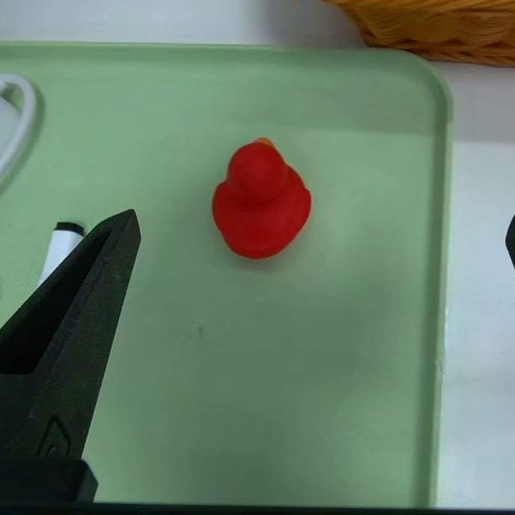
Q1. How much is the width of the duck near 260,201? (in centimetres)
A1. It measures about 4.4 cm.

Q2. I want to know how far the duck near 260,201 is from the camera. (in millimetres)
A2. The depth is 212 mm.

